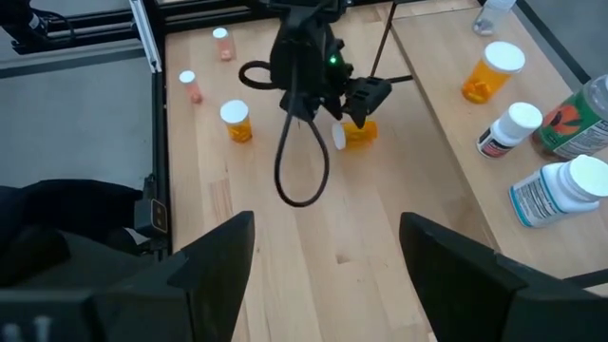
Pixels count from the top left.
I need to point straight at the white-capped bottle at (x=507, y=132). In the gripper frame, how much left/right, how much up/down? The gripper should go 20.7 cm right and 2.0 cm down.
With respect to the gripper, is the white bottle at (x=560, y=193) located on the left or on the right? Right, no doubt.
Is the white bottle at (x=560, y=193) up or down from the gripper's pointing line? In the gripper's frame, pointing straight at the white bottle at (x=560, y=193) requires the gripper to move down.
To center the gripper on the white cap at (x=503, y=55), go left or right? Should be right.
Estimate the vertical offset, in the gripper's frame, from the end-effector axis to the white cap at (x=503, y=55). Target offset 5.7 cm up.
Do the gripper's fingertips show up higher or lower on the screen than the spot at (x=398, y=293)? In the shot, the gripper's fingertips appear higher than the spot at (x=398, y=293).
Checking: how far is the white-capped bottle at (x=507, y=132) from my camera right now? Looks like 32.9 cm.
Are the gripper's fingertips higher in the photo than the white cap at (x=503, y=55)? No.
